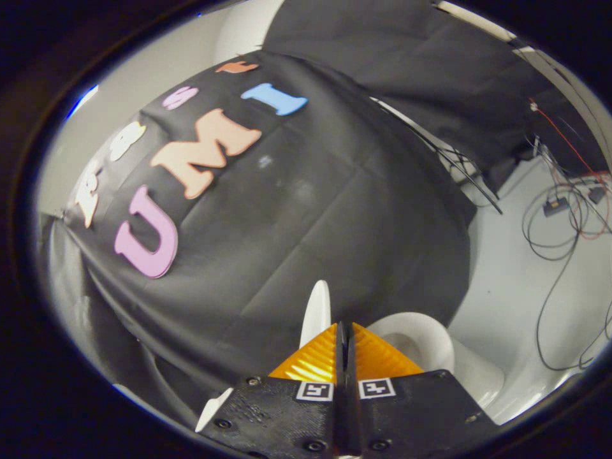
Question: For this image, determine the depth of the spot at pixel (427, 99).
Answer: Around 61.9cm

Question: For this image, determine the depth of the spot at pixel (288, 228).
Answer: Around 60.5cm

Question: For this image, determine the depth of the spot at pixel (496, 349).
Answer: Around 24.0cm

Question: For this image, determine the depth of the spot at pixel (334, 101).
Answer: Around 66.4cm

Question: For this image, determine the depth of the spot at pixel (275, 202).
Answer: Around 62.0cm

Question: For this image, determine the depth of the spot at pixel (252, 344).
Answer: Around 56.7cm

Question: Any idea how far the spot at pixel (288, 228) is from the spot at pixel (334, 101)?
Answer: Around 60.6cm

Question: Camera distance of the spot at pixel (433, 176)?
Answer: Around 64.5cm

